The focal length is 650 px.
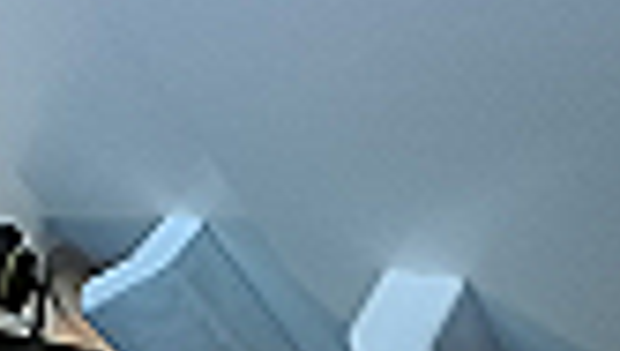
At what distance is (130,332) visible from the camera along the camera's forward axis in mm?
138

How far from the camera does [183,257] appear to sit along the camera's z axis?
0.137 metres

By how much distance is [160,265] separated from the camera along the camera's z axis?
13.5 cm

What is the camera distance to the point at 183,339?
141mm
